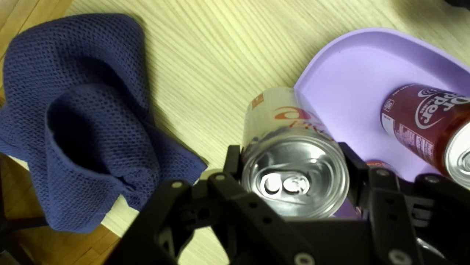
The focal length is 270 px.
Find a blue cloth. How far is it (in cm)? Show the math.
Location: (117, 125)
Opposite edges: (40, 24), (120, 194)
Apparent size = √((120 − 40)² + (194 − 24)²) = 188 px
True size ≈ 18.6 cm
Distance = focal length × true size ÷ apparent size = 270 × 18.6 ÷ 188 = 26.7 cm
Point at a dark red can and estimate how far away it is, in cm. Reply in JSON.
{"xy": [422, 125], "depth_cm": 20.2}
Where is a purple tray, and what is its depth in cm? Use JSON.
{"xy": [341, 84], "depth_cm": 26.7}
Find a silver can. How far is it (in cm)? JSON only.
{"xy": [293, 147], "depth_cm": 13.4}
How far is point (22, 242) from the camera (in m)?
1.362
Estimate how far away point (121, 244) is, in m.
0.085
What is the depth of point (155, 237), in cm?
8.8
